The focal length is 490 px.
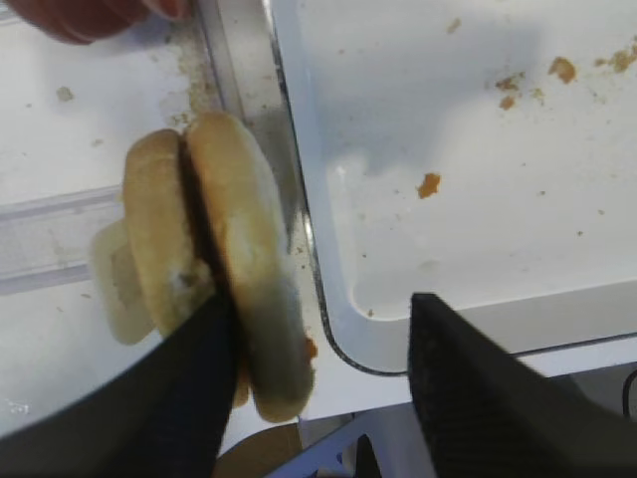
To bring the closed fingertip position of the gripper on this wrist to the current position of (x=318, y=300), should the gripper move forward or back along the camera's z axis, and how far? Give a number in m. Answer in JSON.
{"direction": "forward", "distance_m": 0.074}

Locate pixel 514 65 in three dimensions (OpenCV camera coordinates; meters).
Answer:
(0.072, -0.056, 0.182)

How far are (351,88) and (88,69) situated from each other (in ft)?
0.314

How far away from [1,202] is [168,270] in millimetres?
122

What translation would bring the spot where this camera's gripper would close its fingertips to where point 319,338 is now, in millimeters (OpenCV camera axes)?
(-1, 28, 104)

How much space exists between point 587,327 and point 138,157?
188 mm

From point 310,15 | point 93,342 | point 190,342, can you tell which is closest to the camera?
point 190,342

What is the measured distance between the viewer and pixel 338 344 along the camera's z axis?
0.197m

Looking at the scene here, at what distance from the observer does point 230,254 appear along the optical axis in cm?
10.4

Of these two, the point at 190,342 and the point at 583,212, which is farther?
the point at 583,212

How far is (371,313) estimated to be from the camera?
0.719ft

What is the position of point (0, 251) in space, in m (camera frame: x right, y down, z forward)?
(-0.130, 0.014, 0.201)

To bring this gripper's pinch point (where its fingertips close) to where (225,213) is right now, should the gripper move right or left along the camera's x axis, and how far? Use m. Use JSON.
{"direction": "left", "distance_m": 0.021}

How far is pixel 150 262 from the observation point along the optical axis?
0.113 metres

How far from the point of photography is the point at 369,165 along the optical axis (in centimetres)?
19.3

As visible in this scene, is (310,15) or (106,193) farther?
(106,193)

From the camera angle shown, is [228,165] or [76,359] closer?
[228,165]

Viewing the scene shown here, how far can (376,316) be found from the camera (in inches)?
8.66

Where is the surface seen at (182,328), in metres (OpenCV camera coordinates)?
(-0.027, 0.022, 0.098)

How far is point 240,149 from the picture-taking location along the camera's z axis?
11.1cm

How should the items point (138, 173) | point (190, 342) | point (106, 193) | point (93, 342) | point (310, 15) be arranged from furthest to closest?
point (93, 342), point (106, 193), point (310, 15), point (138, 173), point (190, 342)

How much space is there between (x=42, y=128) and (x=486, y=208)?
6.94 inches

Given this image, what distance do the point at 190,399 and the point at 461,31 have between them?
0.502 ft

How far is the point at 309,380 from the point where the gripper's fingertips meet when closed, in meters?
0.015

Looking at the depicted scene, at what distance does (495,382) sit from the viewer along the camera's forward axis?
3.02 inches

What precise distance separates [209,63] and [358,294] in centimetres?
11.3

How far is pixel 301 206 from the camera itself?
195 mm
